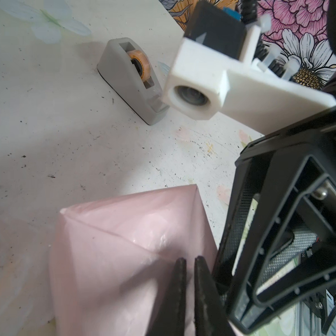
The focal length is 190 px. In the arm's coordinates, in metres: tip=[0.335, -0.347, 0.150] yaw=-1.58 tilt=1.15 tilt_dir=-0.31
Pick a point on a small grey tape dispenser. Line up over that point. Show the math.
Small grey tape dispenser: pixel (130, 79)
Where the gripper would land: (113, 285)
Gap right in the image ≈ -0.039 m (measured in the arm's xy plane; from this camera angle, the point appears right of the landing spot)
Gap up in the image ≈ 0.236 m
Image right, in the arm's axes = (cos(yaw), sin(yaw)) = (cos(-1.58), sin(-1.58)) = (-0.009, -1.000)
Image up, in the arm's axes = (-sin(yaw), cos(yaw)) = (1.000, -0.009)
Move = gap right · image right + gap up · image up = -0.039 · (-0.009, -1.000) + 0.236 · (1.000, -0.009) = (0.236, 0.037) m
Goal = tip + move = (0.335, -0.347) + (0.236, 0.037) = (0.571, -0.310) m
Length of the move = √(0.236² + 0.037²) = 0.239 m
Lined up to begin with (within 0.02 m)? 0.239 ≥ 0.02, so no
